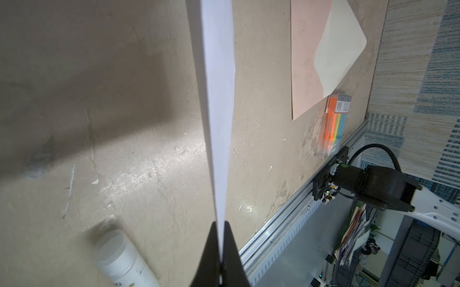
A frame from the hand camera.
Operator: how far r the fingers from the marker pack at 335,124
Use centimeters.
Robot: 37.9 cm.
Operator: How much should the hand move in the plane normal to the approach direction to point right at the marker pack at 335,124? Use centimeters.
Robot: 26.1 cm right; 4.8 cm down.
